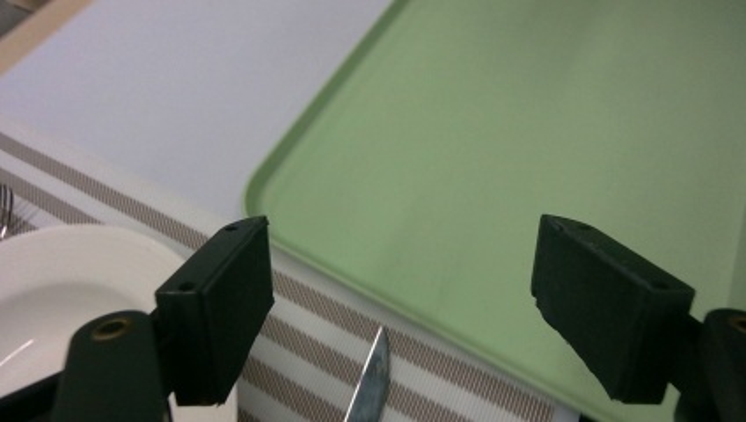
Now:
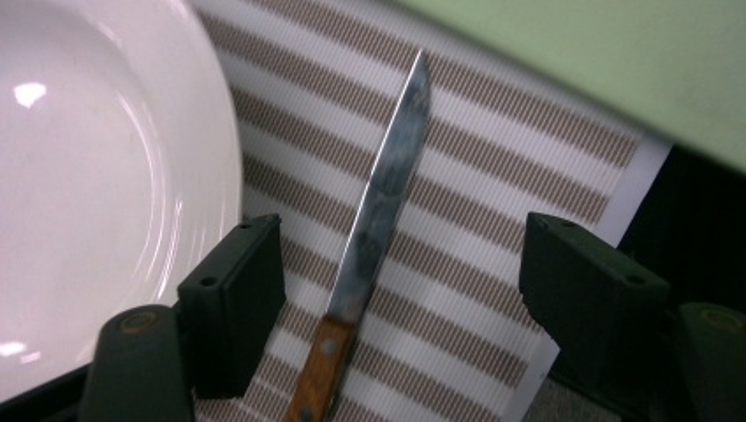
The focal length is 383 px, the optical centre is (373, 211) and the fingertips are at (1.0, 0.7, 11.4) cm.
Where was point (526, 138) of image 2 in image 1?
[466, 400]
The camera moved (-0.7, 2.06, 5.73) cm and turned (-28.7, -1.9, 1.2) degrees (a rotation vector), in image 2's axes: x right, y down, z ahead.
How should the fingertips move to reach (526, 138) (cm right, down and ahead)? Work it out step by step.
Match in image 1: (466, 400)
Lens distortion: small
Corrected for the turn = (466, 400) rotated by (28.7, 1.9, -1.2) degrees = (471, 193)
Shift in x = 471 − 526 = -55 px
Pixels from centre = 471 − 373 = 98 px
Depth = (focal length × move right − pixels from centre × move ahead) ÷ shift = (383 × (-0.7) − 98 × 5.73) ÷ (-55) = (-268.1 − 561.54) ÷ (-55) = -829.64 ÷ (-55) = 15.1 cm
Right of the camera = (x − centre x) × depth ÷ focal length = (526 − 373) × 15.1 ÷ 383 = 6.0 cm
Down from the camera = (y − centre y) × depth ÷ focal length = (138 − 211) × 15.1 ÷ 383 = -2.9 cm
From the fingertips = (right, down, depth) − fingertips = (6.0, -2.9, 15.1) − (1.0, 0.7, 11.4) = (5.0, -3.6, 3.7) cm
If I closed now, would that point be between the fingertips? no
